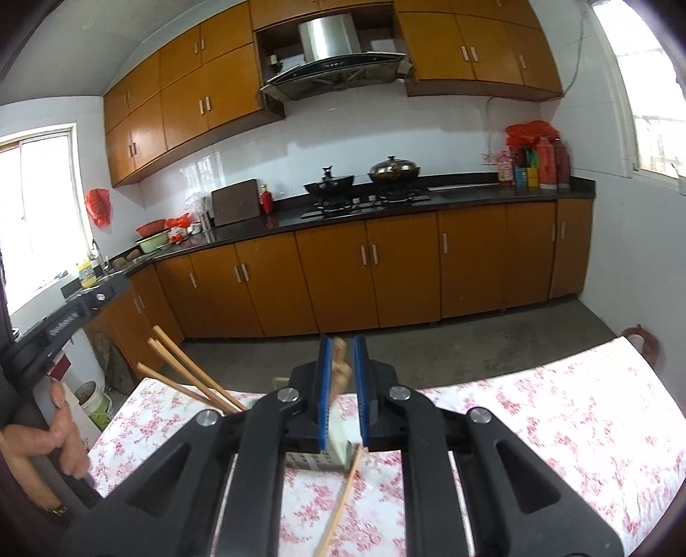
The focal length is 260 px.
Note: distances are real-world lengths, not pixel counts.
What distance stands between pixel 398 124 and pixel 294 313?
1.426 m

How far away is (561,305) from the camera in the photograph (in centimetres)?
135.5

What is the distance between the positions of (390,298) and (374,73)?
137.7cm

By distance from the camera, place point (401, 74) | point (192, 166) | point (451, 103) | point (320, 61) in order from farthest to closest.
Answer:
point (192, 166), point (451, 103), point (401, 74), point (320, 61)

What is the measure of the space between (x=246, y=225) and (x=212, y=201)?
1.697 ft

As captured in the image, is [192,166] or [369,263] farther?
[192,166]

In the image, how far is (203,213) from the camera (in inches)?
72.81

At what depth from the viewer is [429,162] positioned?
1.617 meters

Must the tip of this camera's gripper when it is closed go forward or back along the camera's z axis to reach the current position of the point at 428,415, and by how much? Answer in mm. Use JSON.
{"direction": "back", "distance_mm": 61}

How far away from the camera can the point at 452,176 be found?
162.3 centimetres

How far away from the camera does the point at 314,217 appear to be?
1.384 metres

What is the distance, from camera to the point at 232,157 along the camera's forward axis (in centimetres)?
173.8

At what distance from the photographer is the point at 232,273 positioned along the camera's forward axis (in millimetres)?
1489

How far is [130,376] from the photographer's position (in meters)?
1.217

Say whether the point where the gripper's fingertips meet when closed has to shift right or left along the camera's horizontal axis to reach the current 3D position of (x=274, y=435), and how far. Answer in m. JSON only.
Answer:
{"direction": "left", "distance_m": 0.020}

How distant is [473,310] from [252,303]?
1.349 m

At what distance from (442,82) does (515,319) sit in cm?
150.5

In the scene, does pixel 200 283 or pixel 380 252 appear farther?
pixel 200 283

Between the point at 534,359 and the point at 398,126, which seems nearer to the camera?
the point at 534,359

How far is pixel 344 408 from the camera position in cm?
40.7

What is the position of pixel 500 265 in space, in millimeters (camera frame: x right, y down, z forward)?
(896, -78, 1299)

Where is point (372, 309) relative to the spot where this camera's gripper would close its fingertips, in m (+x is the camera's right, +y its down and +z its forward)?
(0.175, 0.135, 1.370)

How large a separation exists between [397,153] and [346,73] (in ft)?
2.152

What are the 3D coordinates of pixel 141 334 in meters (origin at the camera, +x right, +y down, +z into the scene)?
(-1.319, 0.363, 1.334)

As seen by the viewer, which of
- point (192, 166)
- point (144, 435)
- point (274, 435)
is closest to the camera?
point (274, 435)

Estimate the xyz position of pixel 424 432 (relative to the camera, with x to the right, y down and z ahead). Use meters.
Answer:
(0.023, 0.043, 0.062)

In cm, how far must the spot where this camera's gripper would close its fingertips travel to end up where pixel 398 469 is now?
28.1
